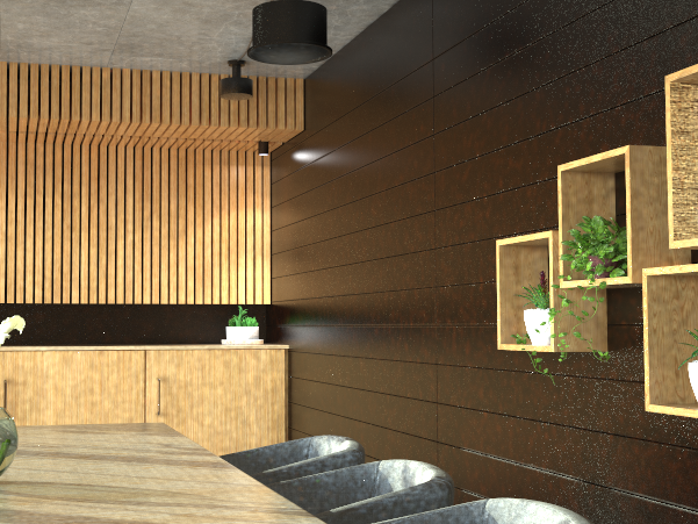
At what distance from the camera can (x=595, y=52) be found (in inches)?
174

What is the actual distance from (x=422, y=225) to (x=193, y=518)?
3682 mm

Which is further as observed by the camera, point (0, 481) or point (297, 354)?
point (297, 354)

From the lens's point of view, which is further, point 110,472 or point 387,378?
point 387,378

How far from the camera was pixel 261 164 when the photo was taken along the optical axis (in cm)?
982

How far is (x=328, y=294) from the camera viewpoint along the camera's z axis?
311 inches

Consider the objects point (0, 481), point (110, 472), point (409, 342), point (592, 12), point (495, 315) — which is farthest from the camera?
point (409, 342)

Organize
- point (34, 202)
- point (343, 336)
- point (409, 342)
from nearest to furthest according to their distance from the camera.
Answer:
point (409, 342)
point (343, 336)
point (34, 202)

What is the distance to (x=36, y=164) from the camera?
29.4 ft

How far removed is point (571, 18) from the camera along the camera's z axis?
4605 millimetres

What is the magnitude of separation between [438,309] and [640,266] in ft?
7.38

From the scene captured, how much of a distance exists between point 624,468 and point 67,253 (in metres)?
6.06

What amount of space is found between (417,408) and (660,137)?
269 centimetres

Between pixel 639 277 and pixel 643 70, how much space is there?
88 centimetres

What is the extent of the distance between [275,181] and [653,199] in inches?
235

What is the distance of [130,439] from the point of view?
14.9 ft

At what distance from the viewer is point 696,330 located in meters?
3.44

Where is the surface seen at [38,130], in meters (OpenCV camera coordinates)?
(-2.57, -1.09, 8.37)

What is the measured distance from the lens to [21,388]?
27.0ft

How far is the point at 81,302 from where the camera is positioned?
900cm

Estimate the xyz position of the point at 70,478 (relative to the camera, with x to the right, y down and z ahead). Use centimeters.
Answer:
(-93, 72, 338)

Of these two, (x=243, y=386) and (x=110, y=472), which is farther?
(x=243, y=386)

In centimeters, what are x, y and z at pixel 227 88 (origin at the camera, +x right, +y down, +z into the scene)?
(-94, -133, 787)
